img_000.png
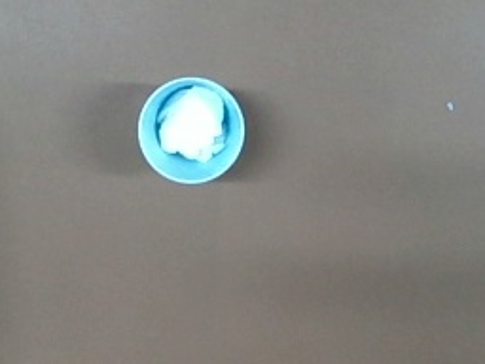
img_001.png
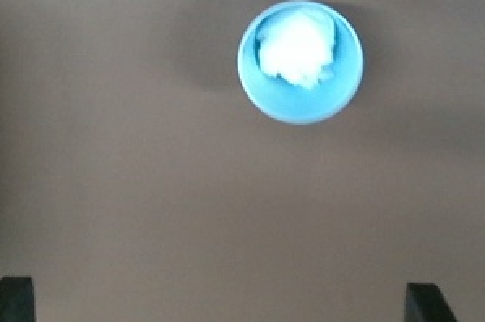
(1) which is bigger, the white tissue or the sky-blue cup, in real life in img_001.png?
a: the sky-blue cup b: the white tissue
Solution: a
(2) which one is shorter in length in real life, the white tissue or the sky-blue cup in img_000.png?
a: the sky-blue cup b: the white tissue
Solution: b
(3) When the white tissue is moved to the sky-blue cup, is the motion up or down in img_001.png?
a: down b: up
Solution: a
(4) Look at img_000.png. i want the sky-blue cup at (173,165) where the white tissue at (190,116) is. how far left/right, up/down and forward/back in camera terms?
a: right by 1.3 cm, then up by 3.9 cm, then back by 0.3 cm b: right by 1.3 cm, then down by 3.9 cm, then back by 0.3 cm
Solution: a
